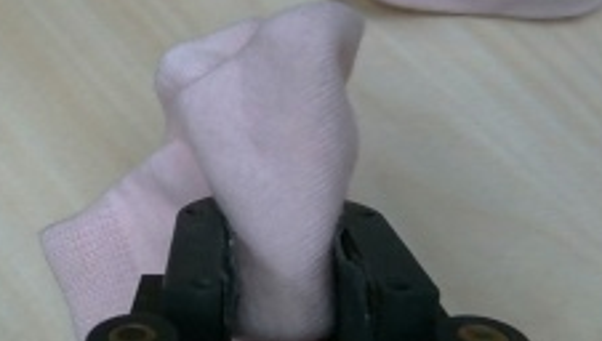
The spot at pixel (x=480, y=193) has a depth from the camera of 17.5 centimeters.
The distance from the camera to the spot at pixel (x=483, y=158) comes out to 17.7 centimeters.
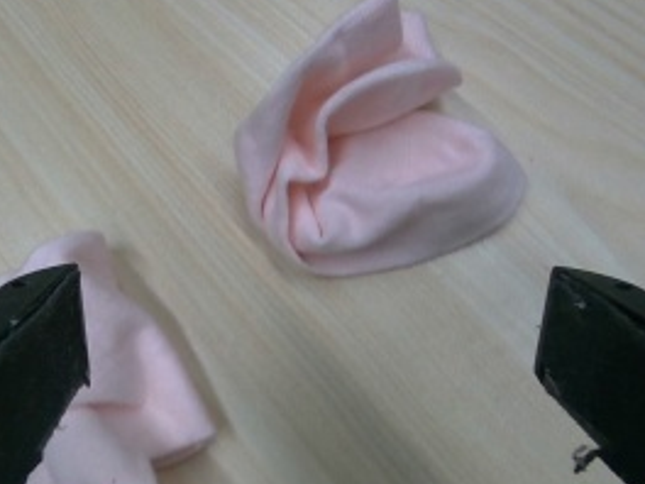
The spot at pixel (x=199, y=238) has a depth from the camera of 18.2 centimeters.
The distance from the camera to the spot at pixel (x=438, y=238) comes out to 17.2 centimeters.
